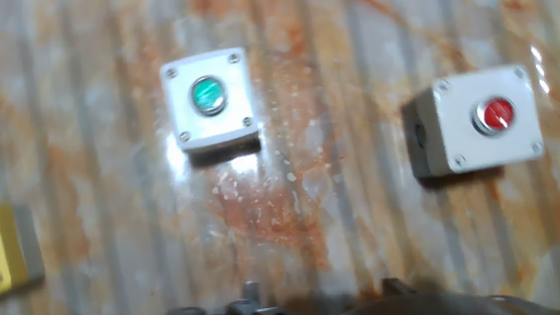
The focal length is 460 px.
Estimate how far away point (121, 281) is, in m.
0.437
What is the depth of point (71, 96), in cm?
44.8
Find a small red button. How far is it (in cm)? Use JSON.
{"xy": [497, 112], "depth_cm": 33.9}
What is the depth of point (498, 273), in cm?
42.9
